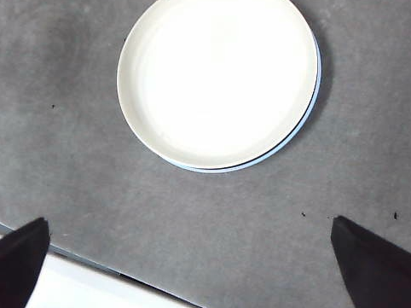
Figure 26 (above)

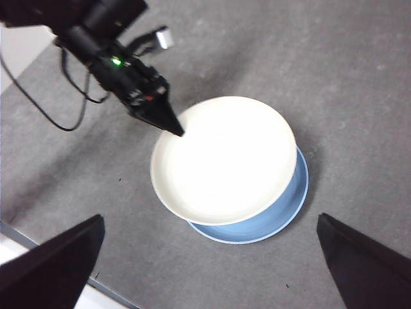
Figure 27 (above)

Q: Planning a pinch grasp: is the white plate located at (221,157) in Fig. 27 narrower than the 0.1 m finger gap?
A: no
